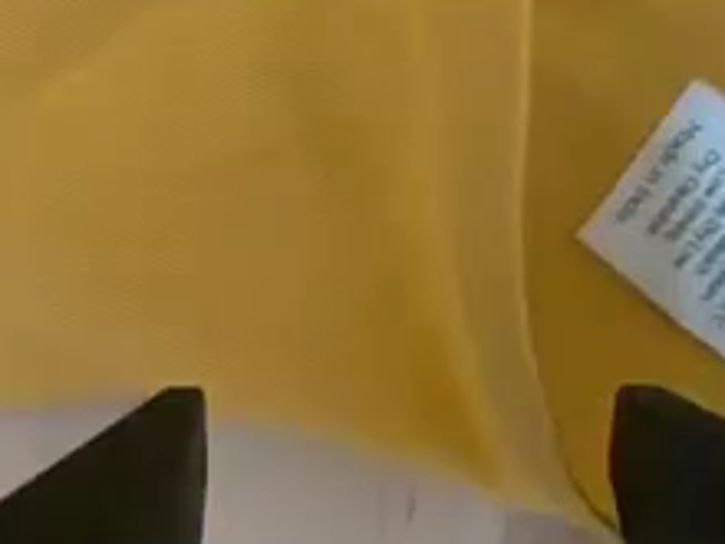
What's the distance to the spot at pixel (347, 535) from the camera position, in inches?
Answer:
6.2 in
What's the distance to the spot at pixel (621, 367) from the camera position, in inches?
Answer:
5.8 in
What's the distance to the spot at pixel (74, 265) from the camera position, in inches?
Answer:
5.9 in
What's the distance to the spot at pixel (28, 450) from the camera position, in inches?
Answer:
6.3 in
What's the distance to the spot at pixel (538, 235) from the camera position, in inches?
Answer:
5.8 in
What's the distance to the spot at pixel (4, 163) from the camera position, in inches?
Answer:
5.8 in
